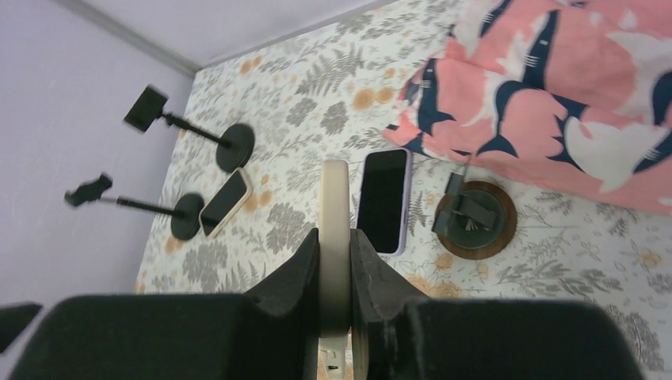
Query: What depth would a depth sensor at the camera report for the surface at (653, 64), in mm? A rough figure will do.
Result: 281 millimetres
Query: Report the depth difference of the surface at (155, 183) with respect to the surface at (301, 282). Give it in mm. A rough figure will do.
Result: 828 millimetres
Query: Estimate how far from the lens the surface at (88, 74) is. Give it in mm. A rough figure will do.
Result: 792 millimetres
